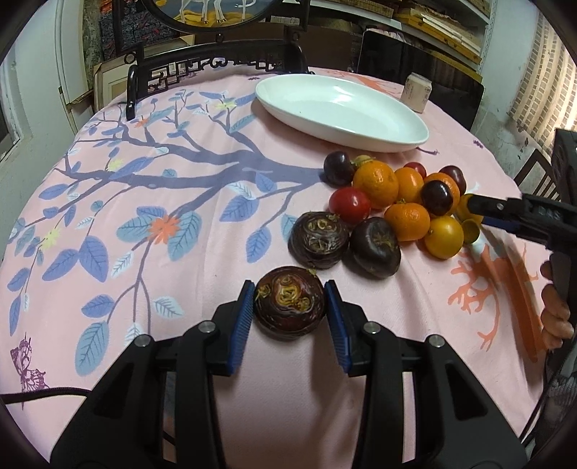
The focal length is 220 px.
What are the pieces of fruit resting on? They are resting on a table covered with a cloth that has a branch and leaf pattern.
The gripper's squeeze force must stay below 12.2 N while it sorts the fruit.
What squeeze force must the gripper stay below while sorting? It must stay below 12.2 N.
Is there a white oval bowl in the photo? Yes, there is a white oval bowl.
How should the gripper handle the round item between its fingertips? Hold it with a gentle, even squeeze so that it isn't crushed or dropped.
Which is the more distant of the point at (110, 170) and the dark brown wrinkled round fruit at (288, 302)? point at (110, 170)
